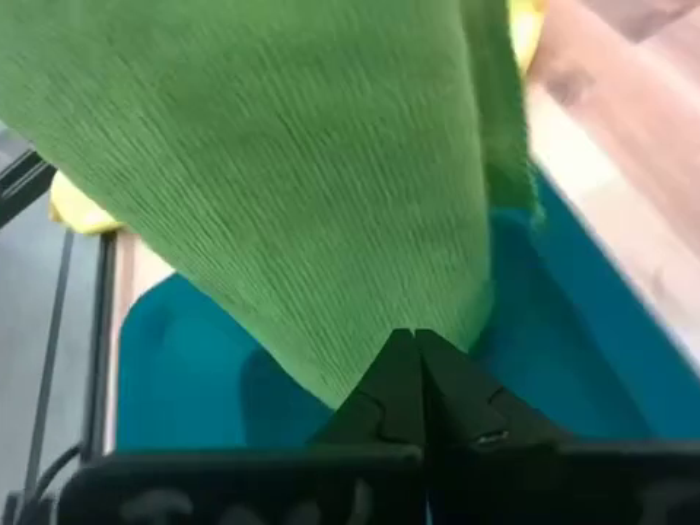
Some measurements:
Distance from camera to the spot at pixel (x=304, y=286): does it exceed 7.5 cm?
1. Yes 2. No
1

